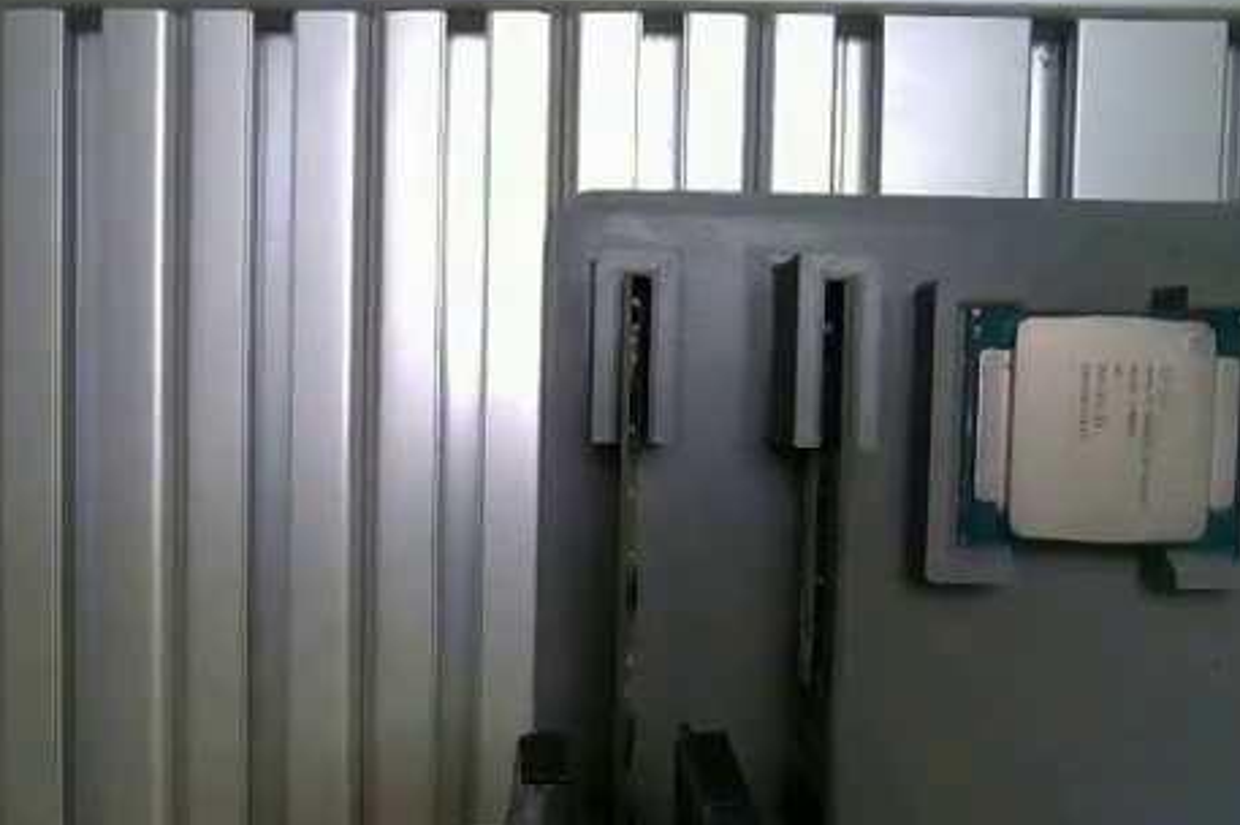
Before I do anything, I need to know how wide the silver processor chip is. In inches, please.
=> Roughly 1.5 inches
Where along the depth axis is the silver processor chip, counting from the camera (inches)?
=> Roughly 7.8 inches
